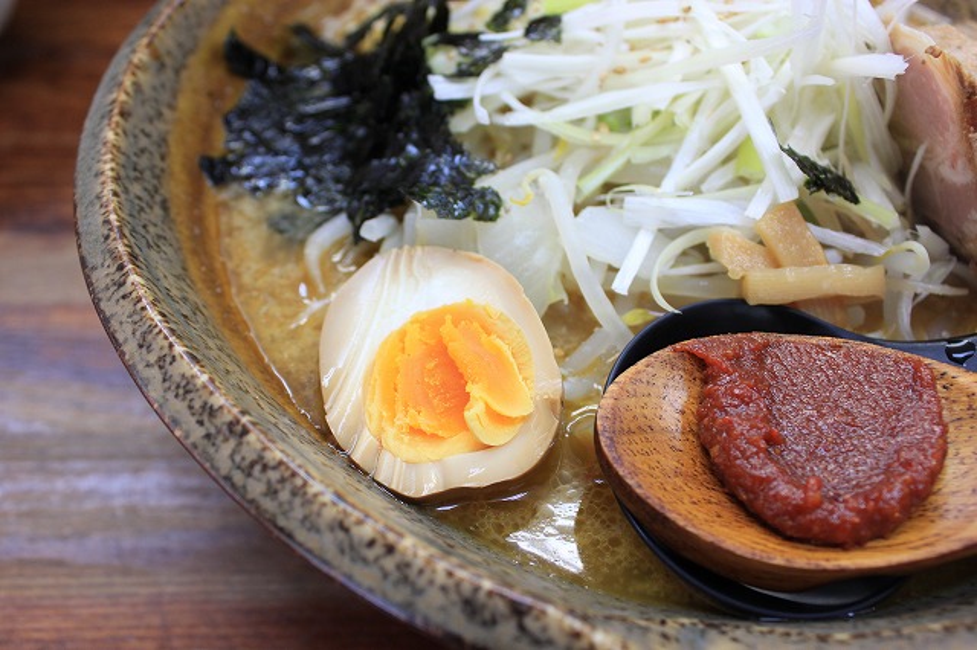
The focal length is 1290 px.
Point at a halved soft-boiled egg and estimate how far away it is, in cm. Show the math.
Pixel: (438, 371)
Edges: (365, 264), (509, 478)
Size in pixels = √((509 − 365)² + (478 − 264)²) = 258 px
Real size ≈ 5.0 cm
Depth = focal length × real size ÷ size in pixels = 1290 × 5.0 ÷ 258 = 25.0 cm
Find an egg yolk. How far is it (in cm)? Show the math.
Pixel: (449, 383)
Edges: (370, 431), (524, 337)
Size in pixels = √((524 − 370)² + (431 − 337)²) = 180 px
Real size ≈ 3.4 cm
Depth = focal length × real size ÷ size in pixels = 1290 × 3.4 ÷ 180 = 24.4 cm
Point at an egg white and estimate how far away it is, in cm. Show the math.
Pixel: (393, 310)
Edges: (368, 261), (496, 481)
Size in pixels = √((496 − 368)² + (481 − 261)²) = 255 px
Real size ≈ 5.1 cm
Depth = focal length × real size ÷ size in pixels = 1290 × 5.1 ÷ 255 = 25.8 cm
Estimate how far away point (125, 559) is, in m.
0.28
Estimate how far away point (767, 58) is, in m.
0.28
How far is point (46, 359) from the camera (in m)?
0.32
